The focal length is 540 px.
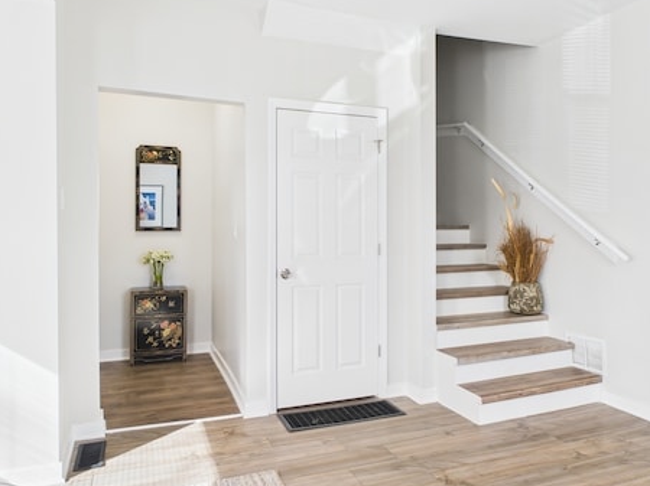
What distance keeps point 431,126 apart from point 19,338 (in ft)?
9.10

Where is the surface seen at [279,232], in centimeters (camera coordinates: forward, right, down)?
(347, -29, -7)

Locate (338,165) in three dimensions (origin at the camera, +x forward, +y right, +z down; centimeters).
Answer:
(361, 9, -53)

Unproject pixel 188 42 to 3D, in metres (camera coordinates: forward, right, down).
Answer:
(3.21, -0.82, -1.21)

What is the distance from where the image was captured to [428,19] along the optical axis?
3564 millimetres

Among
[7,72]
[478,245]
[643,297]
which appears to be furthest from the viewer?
[478,245]

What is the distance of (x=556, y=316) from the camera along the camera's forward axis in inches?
157

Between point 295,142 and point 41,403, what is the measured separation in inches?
80.3

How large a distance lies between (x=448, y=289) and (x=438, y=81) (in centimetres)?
234

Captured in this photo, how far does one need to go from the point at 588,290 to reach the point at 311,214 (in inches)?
78.6

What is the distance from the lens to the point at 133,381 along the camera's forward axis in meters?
4.27

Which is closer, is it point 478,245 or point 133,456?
point 133,456

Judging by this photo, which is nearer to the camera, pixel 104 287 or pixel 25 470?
pixel 25 470

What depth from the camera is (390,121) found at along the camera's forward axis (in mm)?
3745

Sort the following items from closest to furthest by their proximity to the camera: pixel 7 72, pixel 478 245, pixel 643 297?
pixel 7 72 → pixel 643 297 → pixel 478 245

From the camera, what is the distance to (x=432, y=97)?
375cm

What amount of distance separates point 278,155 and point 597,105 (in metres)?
2.19

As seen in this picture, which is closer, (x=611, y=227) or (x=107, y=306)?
(x=611, y=227)

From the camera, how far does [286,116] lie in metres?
3.45

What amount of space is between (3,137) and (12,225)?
0.40 m

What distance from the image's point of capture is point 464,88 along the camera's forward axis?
4.98 meters

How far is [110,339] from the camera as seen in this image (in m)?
4.97

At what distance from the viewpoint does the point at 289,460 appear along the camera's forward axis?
2810 mm
